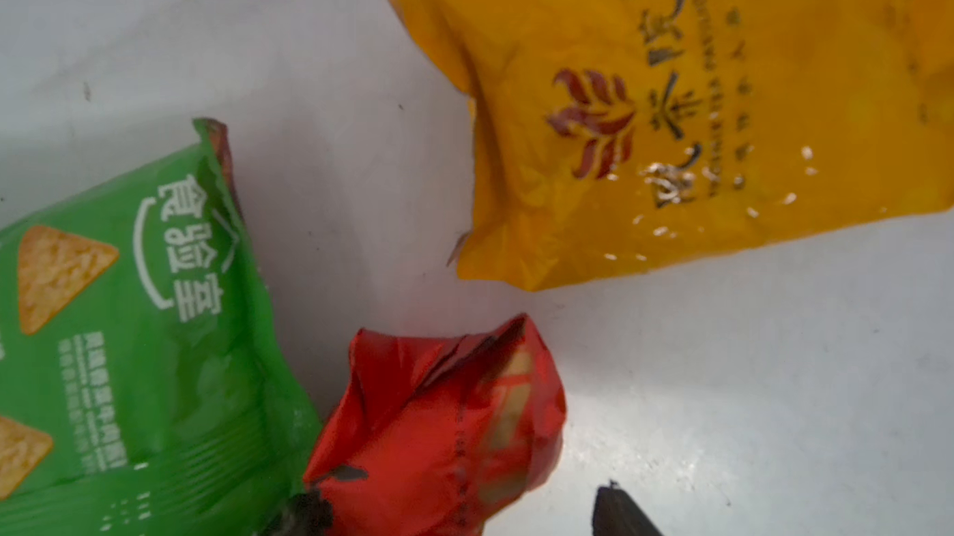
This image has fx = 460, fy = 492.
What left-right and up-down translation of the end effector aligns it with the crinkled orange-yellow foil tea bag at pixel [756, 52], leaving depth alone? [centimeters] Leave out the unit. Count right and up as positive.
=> 4.3, 8.2
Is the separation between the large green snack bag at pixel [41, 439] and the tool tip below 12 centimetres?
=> Yes
